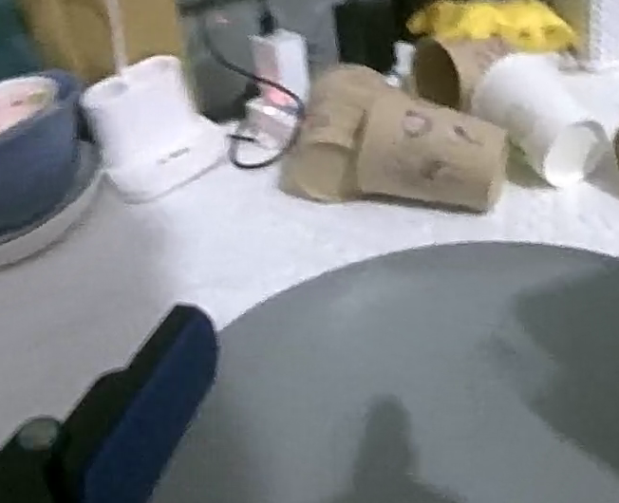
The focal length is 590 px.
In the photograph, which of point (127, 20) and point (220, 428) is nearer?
point (220, 428)

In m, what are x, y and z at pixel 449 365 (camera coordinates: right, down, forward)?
(0.065, 0.056, 0.271)

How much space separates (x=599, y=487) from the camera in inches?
7.91

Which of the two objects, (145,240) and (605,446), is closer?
(605,446)

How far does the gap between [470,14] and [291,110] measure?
7.36 inches

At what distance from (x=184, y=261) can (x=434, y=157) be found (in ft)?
0.571

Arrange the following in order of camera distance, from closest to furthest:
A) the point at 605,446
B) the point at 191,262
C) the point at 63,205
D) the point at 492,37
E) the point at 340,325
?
the point at 605,446 < the point at 340,325 < the point at 191,262 < the point at 63,205 < the point at 492,37

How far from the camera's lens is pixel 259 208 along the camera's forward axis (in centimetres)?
41.4

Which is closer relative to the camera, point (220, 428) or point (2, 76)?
point (220, 428)

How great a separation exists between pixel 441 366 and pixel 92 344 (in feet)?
0.650

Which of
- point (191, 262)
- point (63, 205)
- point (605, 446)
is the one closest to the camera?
point (605, 446)

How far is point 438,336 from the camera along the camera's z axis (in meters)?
0.288

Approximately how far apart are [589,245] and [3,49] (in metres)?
0.486

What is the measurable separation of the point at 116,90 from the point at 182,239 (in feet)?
0.502

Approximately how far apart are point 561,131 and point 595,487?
0.743 feet

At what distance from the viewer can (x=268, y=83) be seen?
0.459 metres

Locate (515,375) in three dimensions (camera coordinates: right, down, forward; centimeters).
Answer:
(9.4, 6.0, 25.7)

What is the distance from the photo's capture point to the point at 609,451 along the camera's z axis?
0.212 m

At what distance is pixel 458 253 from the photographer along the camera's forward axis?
0.334m

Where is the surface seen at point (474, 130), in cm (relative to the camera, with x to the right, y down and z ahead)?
(10.0, -7.4, 33.9)

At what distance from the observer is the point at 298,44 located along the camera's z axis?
0.451m

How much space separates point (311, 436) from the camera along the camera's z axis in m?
0.255

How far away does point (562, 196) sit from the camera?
0.359 meters
